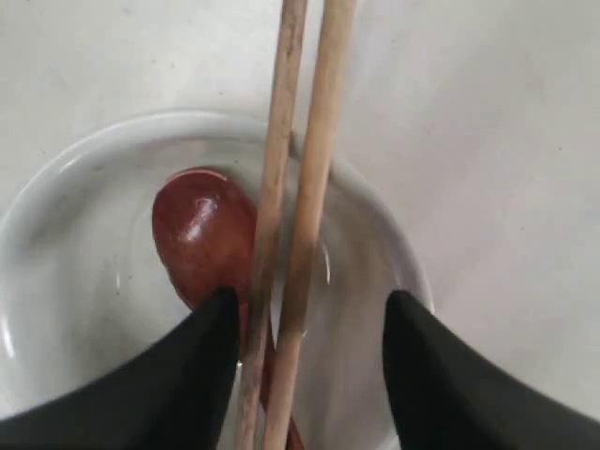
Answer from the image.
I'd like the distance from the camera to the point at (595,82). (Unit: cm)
16.4 cm
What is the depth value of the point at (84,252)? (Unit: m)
0.159 m
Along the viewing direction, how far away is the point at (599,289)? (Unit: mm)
182 mm
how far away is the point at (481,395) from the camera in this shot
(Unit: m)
0.071 m
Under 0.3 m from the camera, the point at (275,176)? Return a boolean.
true
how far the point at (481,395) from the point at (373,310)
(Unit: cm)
8.9 cm
